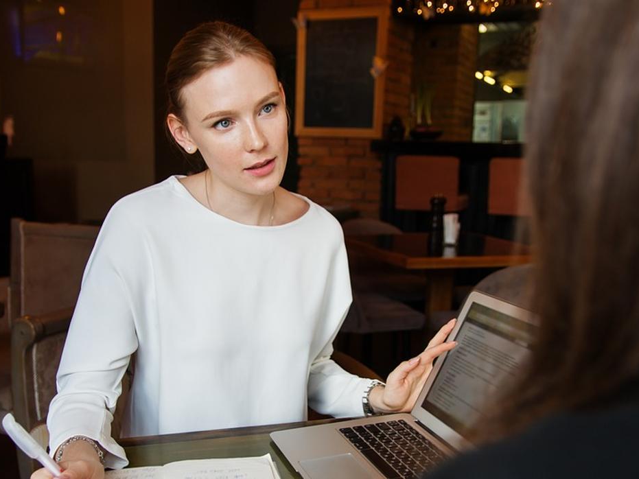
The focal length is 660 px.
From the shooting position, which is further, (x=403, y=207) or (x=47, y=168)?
(x=47, y=168)

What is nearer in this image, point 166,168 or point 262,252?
point 262,252

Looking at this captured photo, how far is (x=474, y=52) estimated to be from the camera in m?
7.73

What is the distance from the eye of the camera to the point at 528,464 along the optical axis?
320 mm

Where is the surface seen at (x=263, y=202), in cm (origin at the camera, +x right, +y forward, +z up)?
(-11, 134, 8)

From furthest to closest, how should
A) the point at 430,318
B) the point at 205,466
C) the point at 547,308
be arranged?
the point at 430,318, the point at 205,466, the point at 547,308

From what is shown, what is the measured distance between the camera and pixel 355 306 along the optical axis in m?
2.85

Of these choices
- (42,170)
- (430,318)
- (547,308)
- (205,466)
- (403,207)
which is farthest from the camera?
(42,170)

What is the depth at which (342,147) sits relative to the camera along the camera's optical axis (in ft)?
17.8

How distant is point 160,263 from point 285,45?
20.9 feet

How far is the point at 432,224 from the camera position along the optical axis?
3001mm

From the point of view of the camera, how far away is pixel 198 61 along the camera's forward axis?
1212 millimetres

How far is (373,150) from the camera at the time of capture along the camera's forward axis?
5.25 metres

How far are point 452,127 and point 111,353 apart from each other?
6.99 m

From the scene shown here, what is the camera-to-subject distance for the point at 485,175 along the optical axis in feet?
16.3

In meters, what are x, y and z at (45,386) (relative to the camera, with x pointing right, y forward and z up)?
(-0.78, 1.90, -0.42)

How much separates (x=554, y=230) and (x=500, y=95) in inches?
306

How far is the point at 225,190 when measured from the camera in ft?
4.25

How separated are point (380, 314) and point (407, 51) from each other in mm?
3337

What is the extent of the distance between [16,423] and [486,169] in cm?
459

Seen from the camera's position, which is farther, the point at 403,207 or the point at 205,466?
the point at 403,207

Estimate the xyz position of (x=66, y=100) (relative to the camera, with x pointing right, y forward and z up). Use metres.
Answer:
(-2.59, 6.83, 1.42)

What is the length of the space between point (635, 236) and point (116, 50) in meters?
7.10
